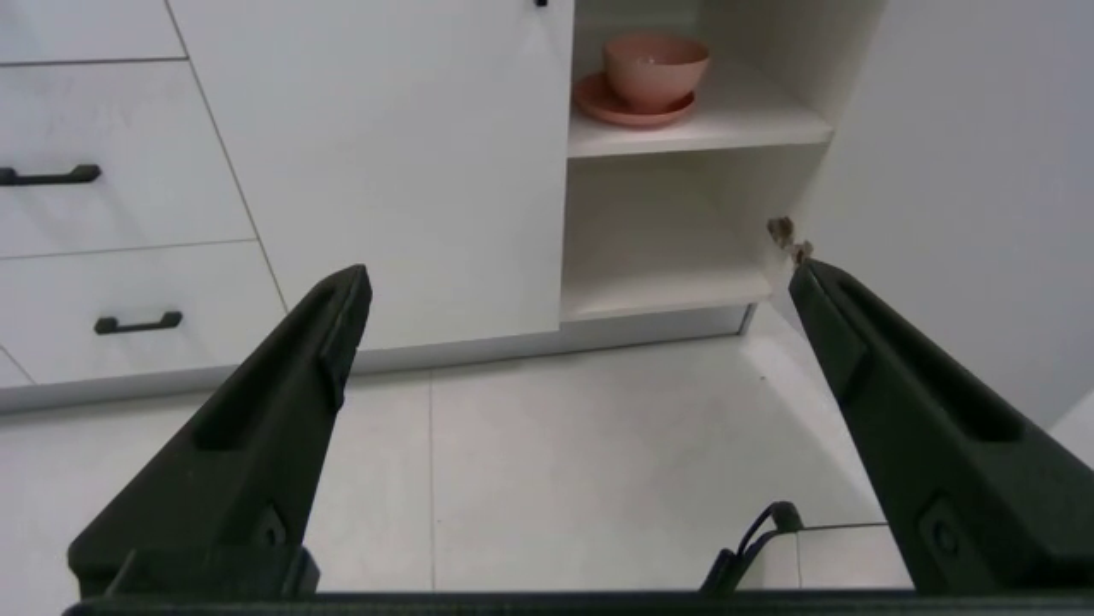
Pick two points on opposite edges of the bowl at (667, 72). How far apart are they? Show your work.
Physical span: about 12.5 cm
Edges: (605, 72), (703, 72)
Apparent span = 703 - 605 = 98 px
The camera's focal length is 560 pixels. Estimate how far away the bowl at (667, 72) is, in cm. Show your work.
Depth = focal length * physical span / apparent span = 560 * 12.5 / 98 = 71.4 cm
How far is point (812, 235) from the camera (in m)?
0.81
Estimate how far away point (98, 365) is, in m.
0.77
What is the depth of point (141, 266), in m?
0.68
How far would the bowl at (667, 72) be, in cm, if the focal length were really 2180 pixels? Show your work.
Depth = focal length * physical span / apparent span = 2180 * 12.5 / 98 = 278.1 cm
